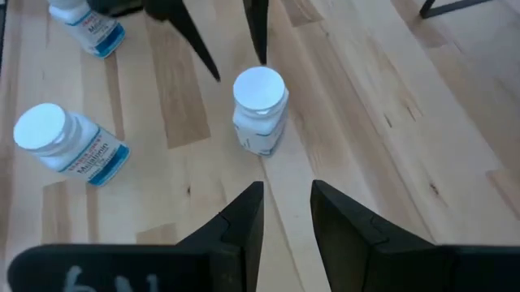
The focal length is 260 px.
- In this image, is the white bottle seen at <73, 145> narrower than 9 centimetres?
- yes
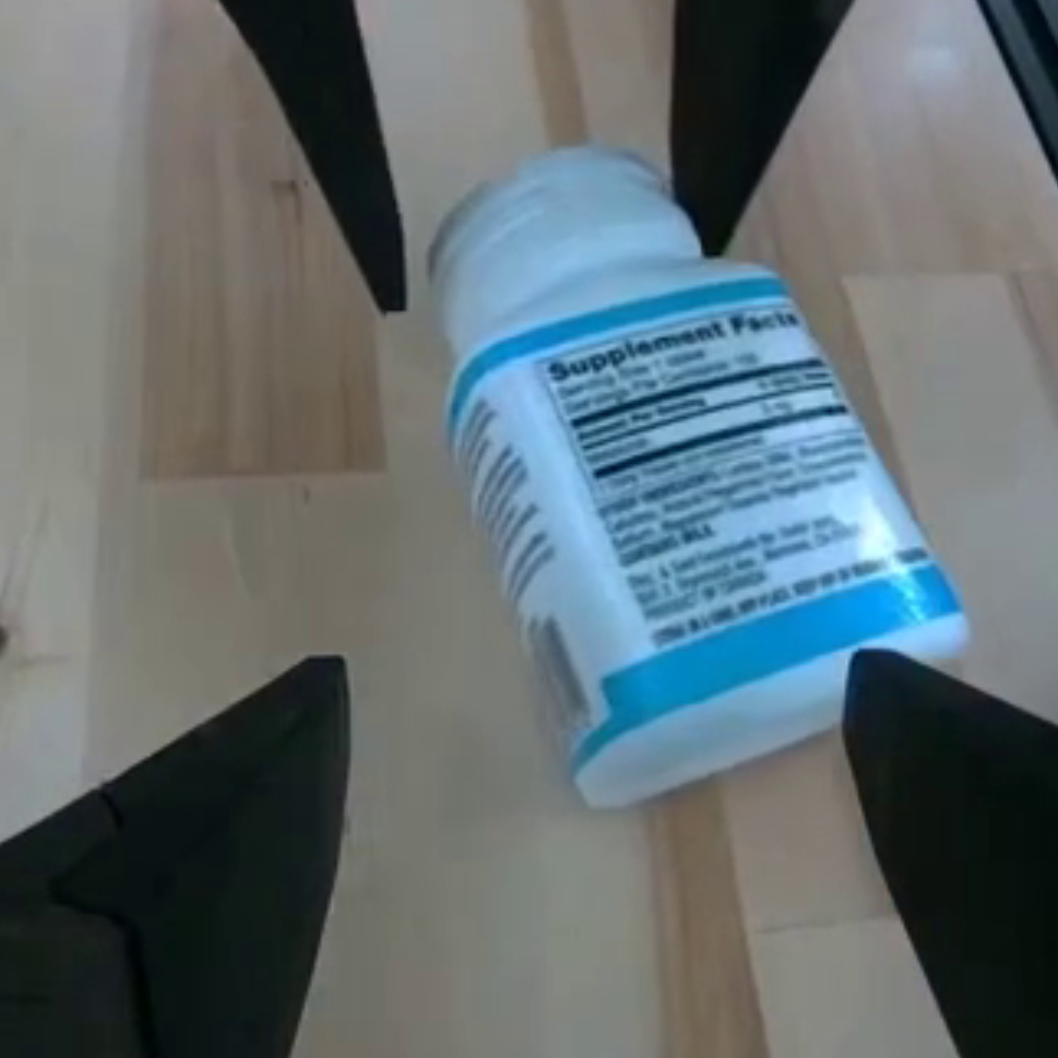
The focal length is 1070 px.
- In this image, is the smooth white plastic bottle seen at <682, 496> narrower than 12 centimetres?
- yes
